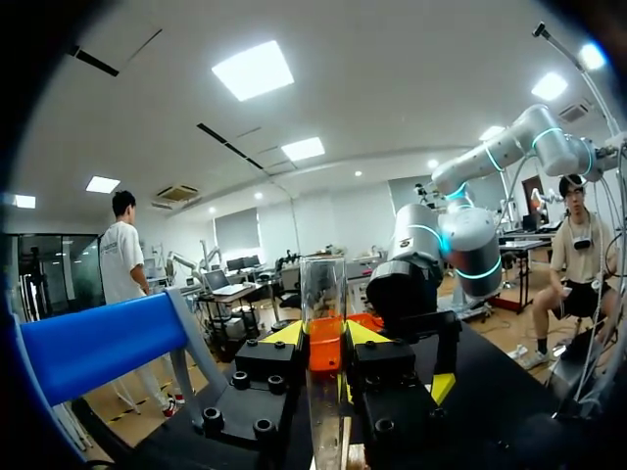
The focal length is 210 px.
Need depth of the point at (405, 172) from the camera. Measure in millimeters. 4664 mm
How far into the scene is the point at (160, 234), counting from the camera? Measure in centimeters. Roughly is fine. 385 cm
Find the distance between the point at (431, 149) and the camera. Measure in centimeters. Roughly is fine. 343 cm
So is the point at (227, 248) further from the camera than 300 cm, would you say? yep
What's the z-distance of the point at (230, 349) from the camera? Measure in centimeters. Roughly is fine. 202 cm
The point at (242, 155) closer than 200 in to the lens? yep
